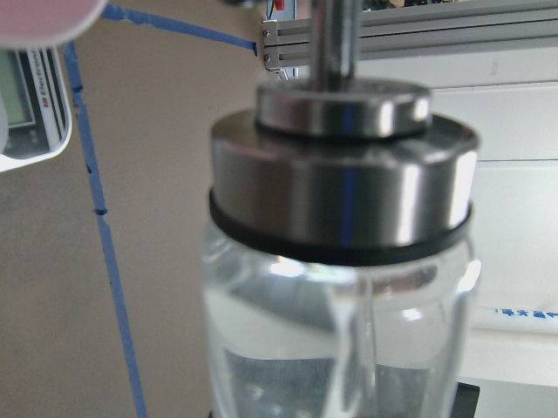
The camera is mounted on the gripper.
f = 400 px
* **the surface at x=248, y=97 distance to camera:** 529 millimetres.
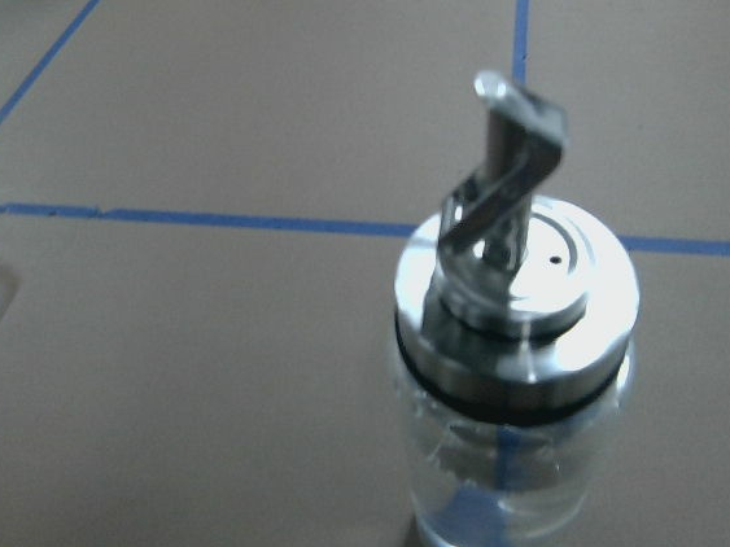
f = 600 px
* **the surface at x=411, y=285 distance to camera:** 129 millimetres.
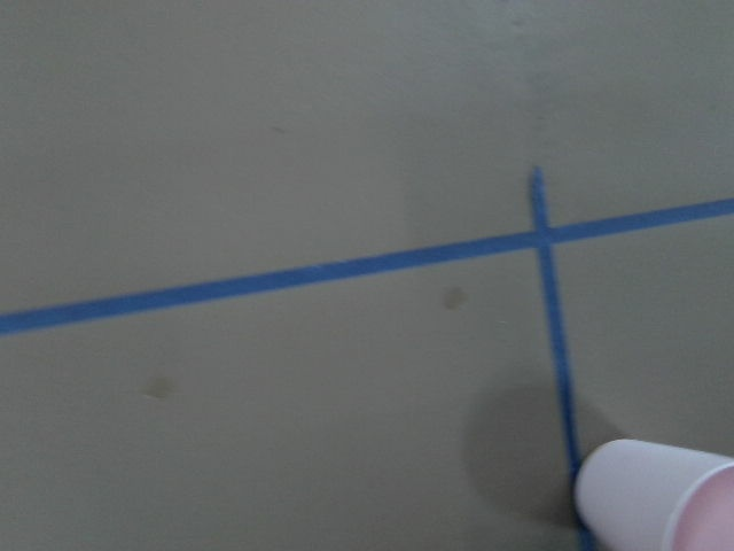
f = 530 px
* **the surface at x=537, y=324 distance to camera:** 312 millimetres.
